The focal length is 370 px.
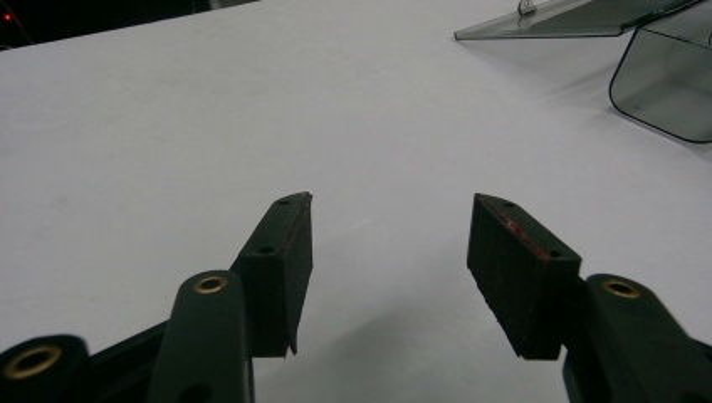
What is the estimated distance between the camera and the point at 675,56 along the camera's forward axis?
0.719 feet

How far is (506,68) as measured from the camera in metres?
0.255

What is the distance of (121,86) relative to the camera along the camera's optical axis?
0.814 feet

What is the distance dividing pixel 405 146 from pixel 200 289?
14.6cm

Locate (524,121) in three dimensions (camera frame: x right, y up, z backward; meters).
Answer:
(0.097, 0.046, -0.209)

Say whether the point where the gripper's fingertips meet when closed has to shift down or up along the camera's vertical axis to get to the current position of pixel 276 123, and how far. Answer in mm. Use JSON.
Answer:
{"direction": "up", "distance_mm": 53}

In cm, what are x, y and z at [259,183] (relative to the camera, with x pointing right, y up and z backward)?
(-4.7, 0.9, -17.7)

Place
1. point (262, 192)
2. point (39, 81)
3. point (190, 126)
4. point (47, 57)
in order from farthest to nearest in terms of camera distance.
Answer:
1. point (47, 57)
2. point (39, 81)
3. point (190, 126)
4. point (262, 192)

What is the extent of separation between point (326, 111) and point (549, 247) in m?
0.171

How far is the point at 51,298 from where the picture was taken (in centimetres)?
13.6

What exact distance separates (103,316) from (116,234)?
0.132 ft

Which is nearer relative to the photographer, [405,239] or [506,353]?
[506,353]

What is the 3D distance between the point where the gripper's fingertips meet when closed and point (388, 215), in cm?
4.8

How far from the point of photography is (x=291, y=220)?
0.279ft

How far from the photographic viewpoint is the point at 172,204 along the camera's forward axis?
16.9cm

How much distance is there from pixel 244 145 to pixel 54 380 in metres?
0.161

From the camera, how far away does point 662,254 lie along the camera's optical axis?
14.4 centimetres

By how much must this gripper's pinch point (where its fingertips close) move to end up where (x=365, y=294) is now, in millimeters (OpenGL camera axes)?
(-6, -27, -21)

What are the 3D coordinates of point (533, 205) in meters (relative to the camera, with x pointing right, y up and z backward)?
(0.079, -0.002, -0.163)

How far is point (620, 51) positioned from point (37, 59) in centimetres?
44.5

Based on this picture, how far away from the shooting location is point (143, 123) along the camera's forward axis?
215 mm

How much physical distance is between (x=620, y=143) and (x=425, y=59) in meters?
0.137

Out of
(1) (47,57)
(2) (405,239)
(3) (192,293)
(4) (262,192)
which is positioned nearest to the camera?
(3) (192,293)

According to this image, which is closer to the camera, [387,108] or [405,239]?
[405,239]

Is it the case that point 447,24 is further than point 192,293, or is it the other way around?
point 447,24

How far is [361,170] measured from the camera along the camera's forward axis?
182 mm

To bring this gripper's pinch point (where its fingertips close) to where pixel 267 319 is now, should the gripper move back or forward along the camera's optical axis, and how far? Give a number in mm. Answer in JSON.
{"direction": "back", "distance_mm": 39}
